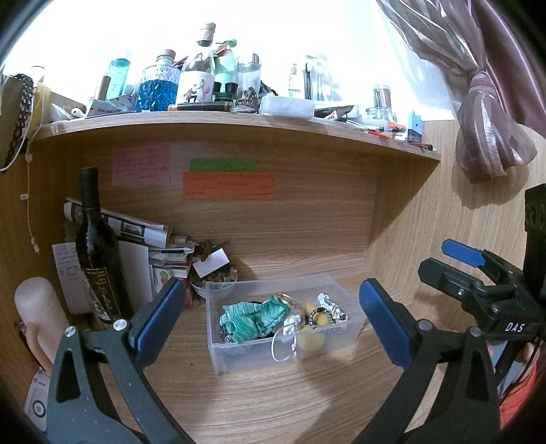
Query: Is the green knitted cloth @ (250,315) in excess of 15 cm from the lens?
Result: Yes.
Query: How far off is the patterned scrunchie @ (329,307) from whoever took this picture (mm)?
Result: About 347 mm.
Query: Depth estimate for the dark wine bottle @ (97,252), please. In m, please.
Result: About 0.20 m.
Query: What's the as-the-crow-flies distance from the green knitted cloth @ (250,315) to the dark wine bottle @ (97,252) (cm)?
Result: Straight line: 23 cm.
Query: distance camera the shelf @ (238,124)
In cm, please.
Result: Close to 23 cm.
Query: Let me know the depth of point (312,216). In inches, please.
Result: I'd say 21 in.
